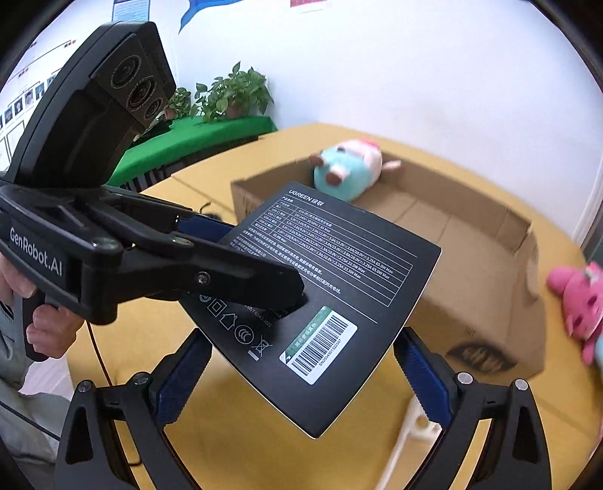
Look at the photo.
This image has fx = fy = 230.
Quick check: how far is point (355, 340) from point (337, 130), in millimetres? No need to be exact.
It's about 1019 millimetres.
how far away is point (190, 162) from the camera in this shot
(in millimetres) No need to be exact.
1078 millimetres, roughly.
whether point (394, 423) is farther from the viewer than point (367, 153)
no
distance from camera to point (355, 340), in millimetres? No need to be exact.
Looks like 84 millimetres.
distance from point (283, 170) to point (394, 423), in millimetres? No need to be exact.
Approximately 374 millimetres.
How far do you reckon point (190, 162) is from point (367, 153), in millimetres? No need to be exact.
Somewhere around 1065 millimetres.
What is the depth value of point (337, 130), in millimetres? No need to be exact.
The camera is 891 millimetres from point (337, 130).
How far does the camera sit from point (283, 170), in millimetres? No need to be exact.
Approximately 354 millimetres.
